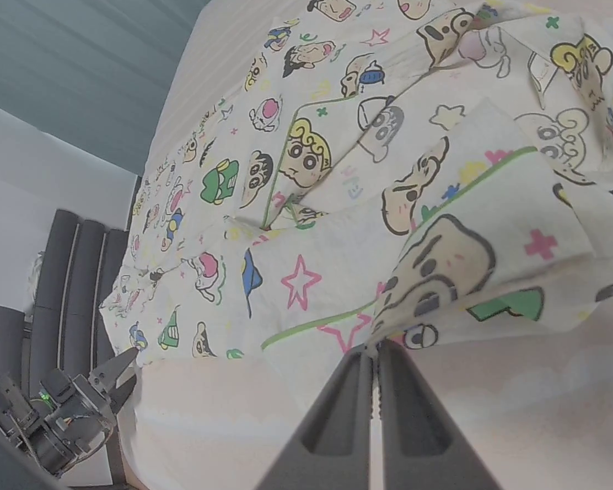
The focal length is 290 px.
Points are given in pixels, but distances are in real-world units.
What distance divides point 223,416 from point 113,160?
232.8 cm

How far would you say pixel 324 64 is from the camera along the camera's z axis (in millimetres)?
232

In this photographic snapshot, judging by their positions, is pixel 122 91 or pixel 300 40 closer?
pixel 300 40

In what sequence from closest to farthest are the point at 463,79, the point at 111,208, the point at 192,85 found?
the point at 463,79
the point at 192,85
the point at 111,208

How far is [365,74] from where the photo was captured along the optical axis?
17.2cm

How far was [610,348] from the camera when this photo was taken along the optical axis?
0.07 metres

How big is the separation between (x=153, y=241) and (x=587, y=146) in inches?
19.01

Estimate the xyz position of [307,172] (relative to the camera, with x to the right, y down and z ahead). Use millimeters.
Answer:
(0, -49, 193)

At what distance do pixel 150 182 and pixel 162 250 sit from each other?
0.699 ft

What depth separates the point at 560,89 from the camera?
0.10 meters

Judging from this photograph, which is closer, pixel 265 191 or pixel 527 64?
pixel 527 64

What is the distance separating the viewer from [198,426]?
221 mm

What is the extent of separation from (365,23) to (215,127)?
225 mm

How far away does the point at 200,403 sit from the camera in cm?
22.4

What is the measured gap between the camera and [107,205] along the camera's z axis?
5.965 feet

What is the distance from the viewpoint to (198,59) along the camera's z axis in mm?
621

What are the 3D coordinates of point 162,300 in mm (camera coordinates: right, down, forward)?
(-153, 61, 298)

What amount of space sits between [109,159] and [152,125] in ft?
1.53

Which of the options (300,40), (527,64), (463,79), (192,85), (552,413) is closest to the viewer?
(552,413)

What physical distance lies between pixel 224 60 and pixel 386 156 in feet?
1.54

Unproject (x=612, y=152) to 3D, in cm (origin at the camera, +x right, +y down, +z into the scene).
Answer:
(13.7, -3.7, 7.8)

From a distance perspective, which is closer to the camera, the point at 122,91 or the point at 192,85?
the point at 192,85

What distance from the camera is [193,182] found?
333mm
